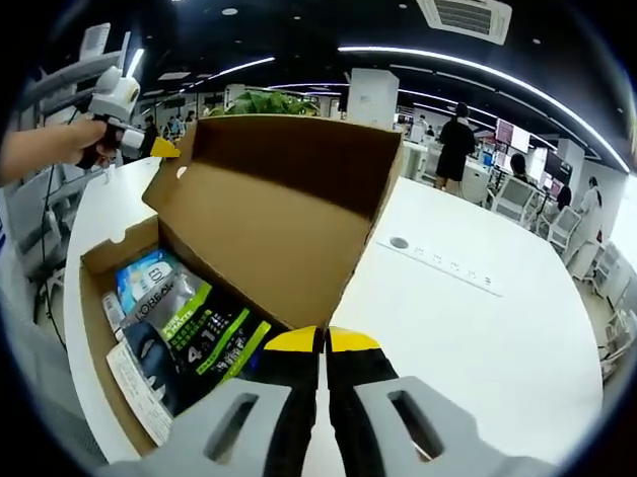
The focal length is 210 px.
Quick one: depth of the spot at (385, 57)?
330.1 cm.

From the camera, how far is the spot at (412, 176)?
292.0 cm.

Let me check the distance from the spot at (148, 313) to the spot at (349, 148).
26.0 cm.

Which is at less depth: the spot at (485, 212) or the spot at (454, 284)?
The spot at (454, 284).

Compute the depth of the spot at (349, 148) in camera coordinates.
16.4 cm.

The spot at (412, 176) from the spot at (454, 284), distance?
302.8 cm.

Depth of the spot at (468, 250) from the viewer?
41.9 cm.

